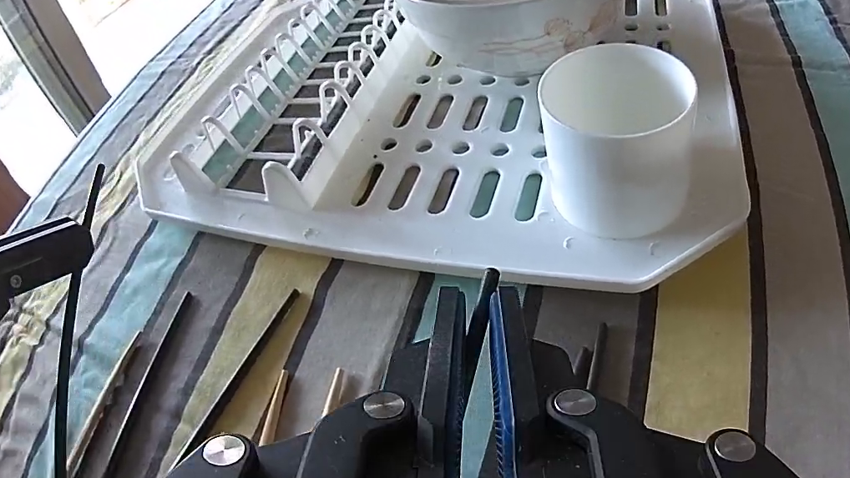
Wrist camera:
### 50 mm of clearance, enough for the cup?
No

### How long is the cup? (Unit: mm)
90 mm

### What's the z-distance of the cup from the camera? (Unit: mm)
187 mm

